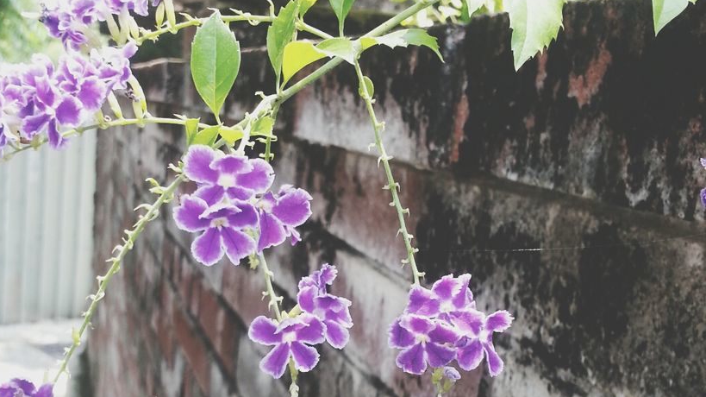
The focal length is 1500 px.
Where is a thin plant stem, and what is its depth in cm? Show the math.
Position in the image: (390, 179)
Opposite edges: (358, 64), (419, 285)
Apparent span = sqrt((419 - 358)^2 + (285 - 64)^2) = 229 px
Real span: about 7.5 cm
Distance from the camera = focal length * real span / apparent span = 1500 * 7.5 / 229 = 49.1 cm
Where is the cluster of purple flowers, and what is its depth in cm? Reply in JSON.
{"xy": [75, 72], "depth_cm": 55.6}
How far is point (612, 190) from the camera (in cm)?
43.3
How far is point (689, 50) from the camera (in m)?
0.410
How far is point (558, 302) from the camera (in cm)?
46.0
